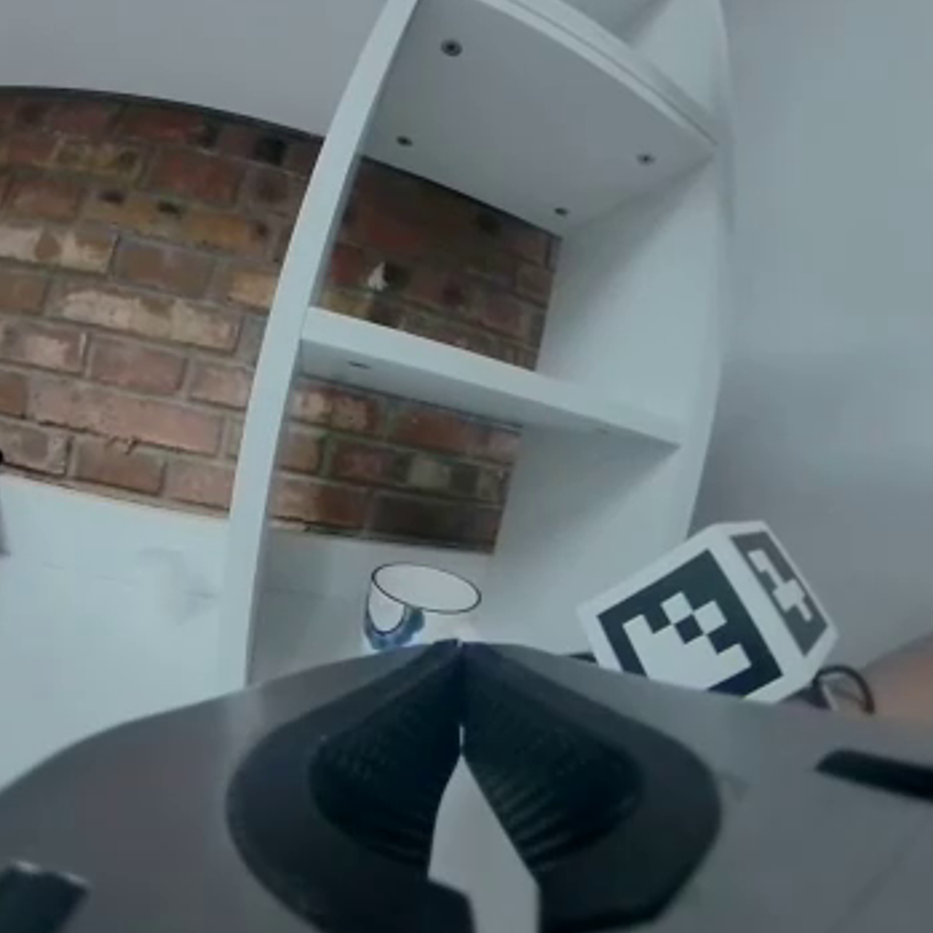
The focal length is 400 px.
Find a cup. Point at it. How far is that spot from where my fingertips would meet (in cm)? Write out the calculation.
Where the fingertips would meet: pixel (487, 627), depth ≈ 11.0 cm
Cup: pixel (402, 608), depth ≈ 23.9 cm
Ahead = object depth − fingertip depth = 23.9 − 11.0 = 12.9 cm
Right of the fingertips ≈ -4.4 cm
Down from the fingertips ≈ 5.0 cm
Total distance = √(ahead² + right² + down²) = √(12.9² + (-4.4)² + 5.0²) = 14.5 cm
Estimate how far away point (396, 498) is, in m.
0.521
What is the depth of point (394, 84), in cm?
26.7
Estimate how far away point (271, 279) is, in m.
0.434
